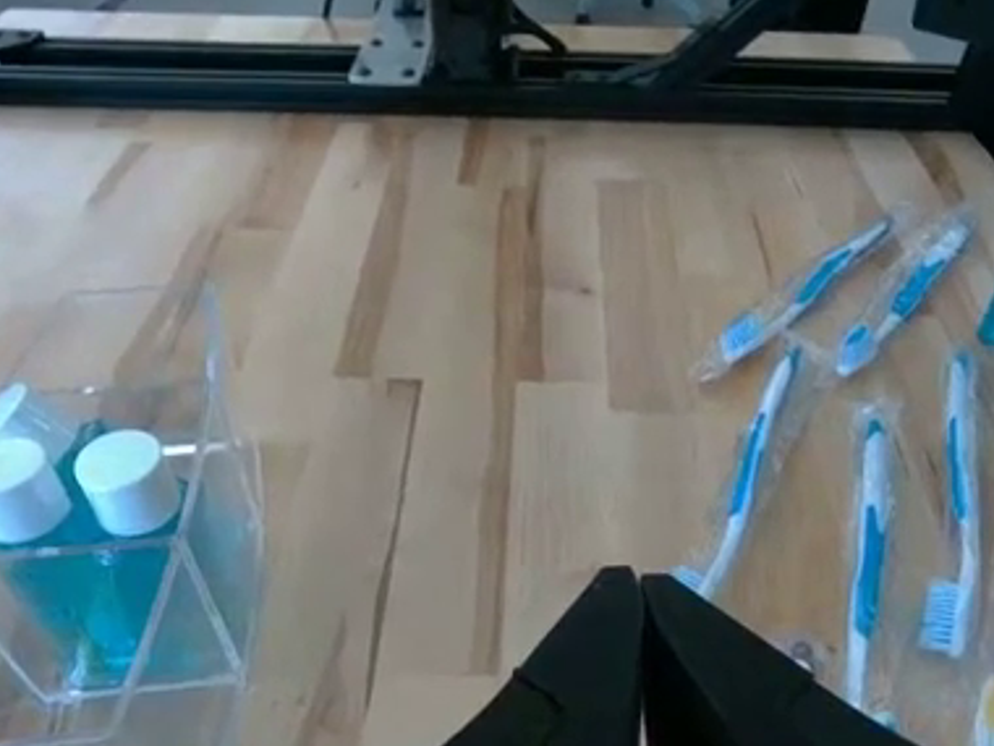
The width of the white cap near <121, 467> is 21 millimeters.
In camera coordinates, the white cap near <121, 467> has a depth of 231 millimeters.
